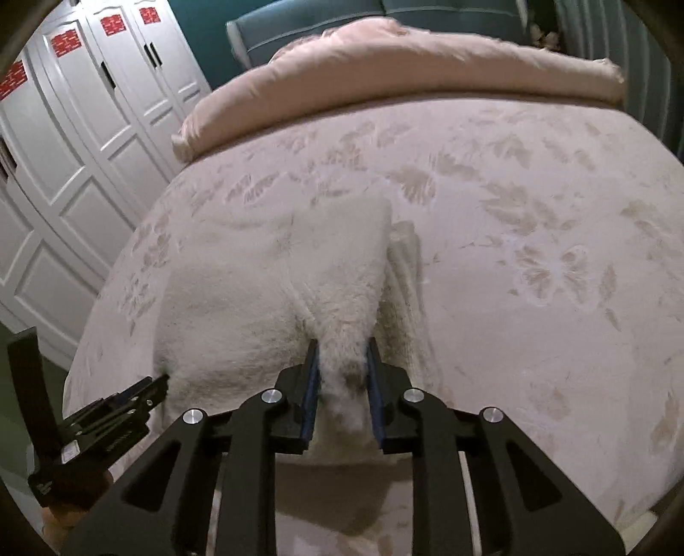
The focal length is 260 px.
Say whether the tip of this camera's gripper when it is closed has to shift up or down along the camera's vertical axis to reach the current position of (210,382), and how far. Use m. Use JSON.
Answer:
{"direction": "down", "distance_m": 0.039}

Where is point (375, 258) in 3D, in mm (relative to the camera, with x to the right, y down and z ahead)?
(21, -13, 169)

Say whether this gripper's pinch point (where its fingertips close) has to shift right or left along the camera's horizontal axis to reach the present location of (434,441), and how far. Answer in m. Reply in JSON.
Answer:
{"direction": "right", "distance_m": 0.023}

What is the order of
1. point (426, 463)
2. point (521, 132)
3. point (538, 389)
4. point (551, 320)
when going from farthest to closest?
point (521, 132) → point (551, 320) → point (538, 389) → point (426, 463)

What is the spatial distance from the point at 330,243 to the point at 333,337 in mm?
90

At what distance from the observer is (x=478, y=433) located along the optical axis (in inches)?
2.47

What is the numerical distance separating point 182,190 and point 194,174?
0.07m

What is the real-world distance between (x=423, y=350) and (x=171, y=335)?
8.14 inches

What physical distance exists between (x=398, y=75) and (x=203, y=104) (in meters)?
0.61

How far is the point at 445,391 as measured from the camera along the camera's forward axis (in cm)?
16.7

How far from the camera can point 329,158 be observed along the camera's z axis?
419mm

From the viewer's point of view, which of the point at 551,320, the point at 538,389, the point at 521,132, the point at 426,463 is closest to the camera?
the point at 426,463

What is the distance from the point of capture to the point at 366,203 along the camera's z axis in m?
0.23

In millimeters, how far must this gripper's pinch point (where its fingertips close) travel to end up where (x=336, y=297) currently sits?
35

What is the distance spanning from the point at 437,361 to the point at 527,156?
1.122 feet

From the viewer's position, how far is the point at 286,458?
0.536ft

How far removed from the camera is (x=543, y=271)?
0.638 feet

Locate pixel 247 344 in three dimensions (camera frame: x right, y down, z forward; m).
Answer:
(-0.065, 0.044, 0.167)

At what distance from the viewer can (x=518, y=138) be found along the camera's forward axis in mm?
331

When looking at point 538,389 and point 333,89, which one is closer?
point 538,389

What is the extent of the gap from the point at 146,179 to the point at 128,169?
140 millimetres

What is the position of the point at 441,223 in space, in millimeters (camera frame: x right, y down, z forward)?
(104, -59, 264)

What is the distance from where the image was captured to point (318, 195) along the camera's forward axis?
1.166ft

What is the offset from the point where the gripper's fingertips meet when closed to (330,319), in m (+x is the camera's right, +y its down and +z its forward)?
(-0.008, -0.015, 0.011)

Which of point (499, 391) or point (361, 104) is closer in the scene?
point (499, 391)

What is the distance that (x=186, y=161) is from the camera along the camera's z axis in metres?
0.71

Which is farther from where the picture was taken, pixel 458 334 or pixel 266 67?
pixel 266 67
